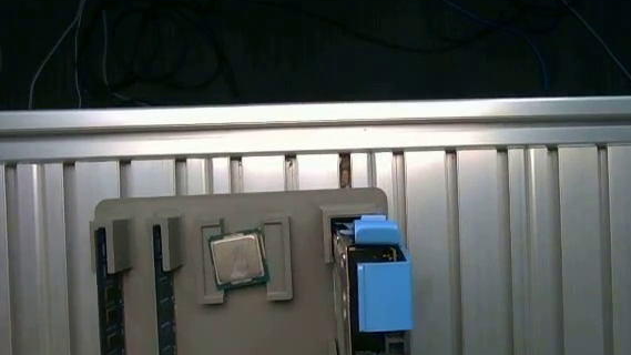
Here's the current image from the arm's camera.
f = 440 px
how wide the processor chip is? A rough figure will do. Somewhere near 4 cm.
